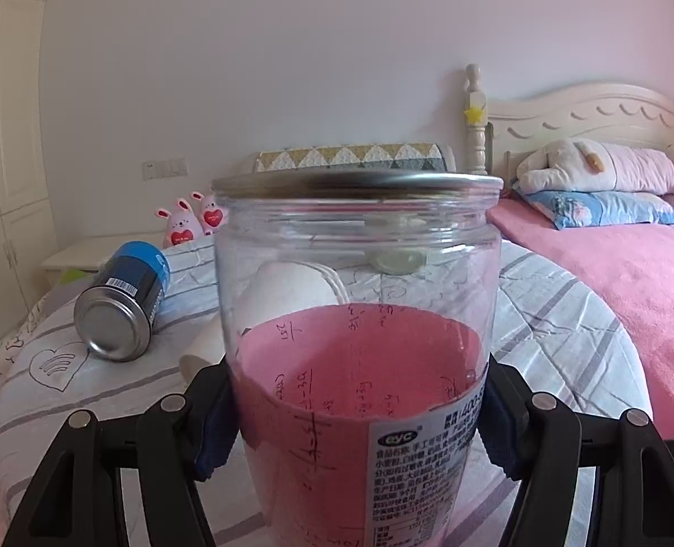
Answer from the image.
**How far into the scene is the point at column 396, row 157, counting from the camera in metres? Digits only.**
1.102

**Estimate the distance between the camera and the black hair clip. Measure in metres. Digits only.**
no black hair clip visible

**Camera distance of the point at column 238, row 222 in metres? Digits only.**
0.070

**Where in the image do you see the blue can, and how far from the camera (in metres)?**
column 123, row 299, 0.208 m

